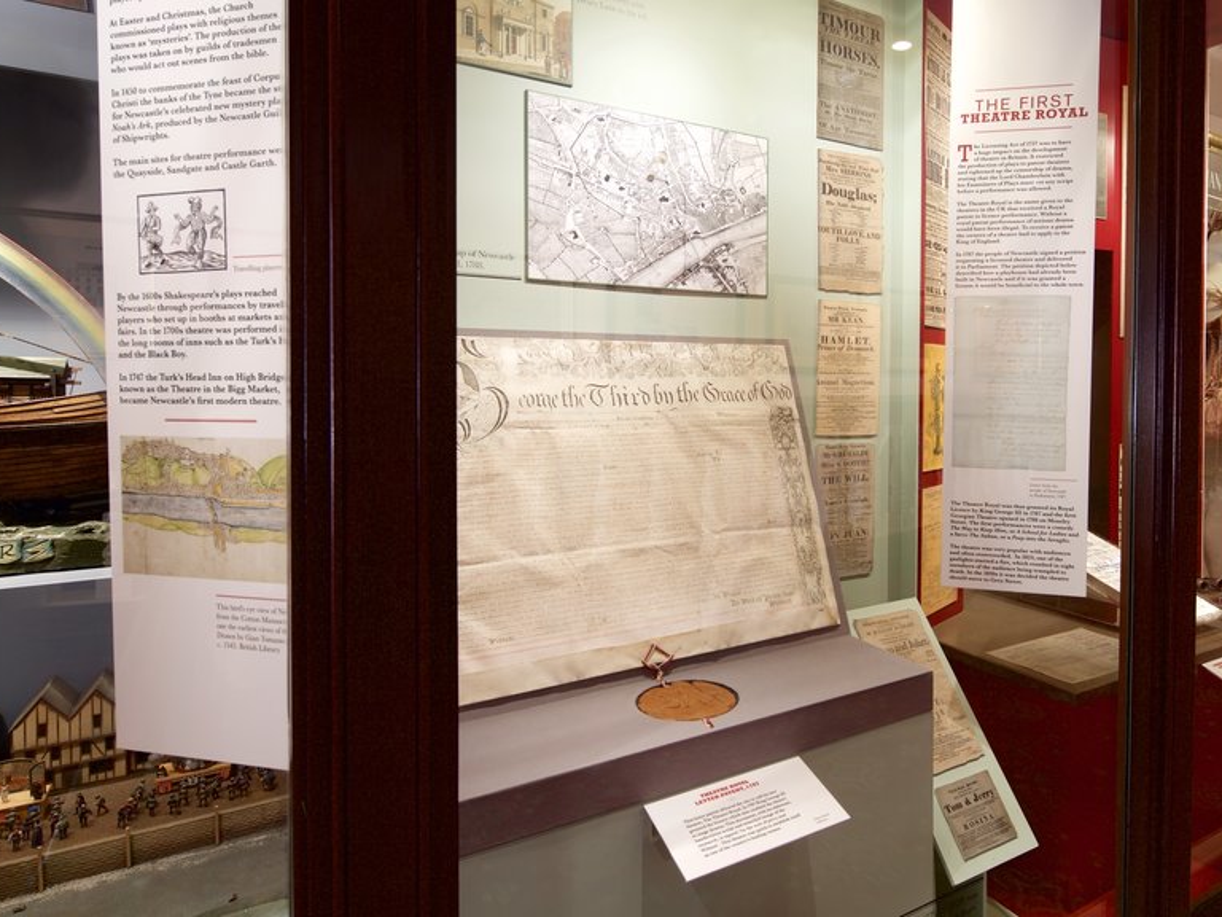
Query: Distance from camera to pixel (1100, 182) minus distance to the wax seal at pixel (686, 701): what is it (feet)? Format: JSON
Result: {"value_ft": 1.1}
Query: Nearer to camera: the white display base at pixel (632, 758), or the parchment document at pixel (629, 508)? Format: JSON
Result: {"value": "white display base"}
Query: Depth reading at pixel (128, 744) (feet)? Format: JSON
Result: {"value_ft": 4.7}
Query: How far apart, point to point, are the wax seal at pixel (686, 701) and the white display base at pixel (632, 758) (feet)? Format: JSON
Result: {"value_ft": 0.7}
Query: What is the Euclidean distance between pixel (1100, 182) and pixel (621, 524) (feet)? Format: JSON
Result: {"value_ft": 4.2}
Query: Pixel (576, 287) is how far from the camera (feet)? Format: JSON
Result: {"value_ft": 6.6}
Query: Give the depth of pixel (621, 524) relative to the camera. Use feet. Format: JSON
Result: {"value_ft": 6.8}
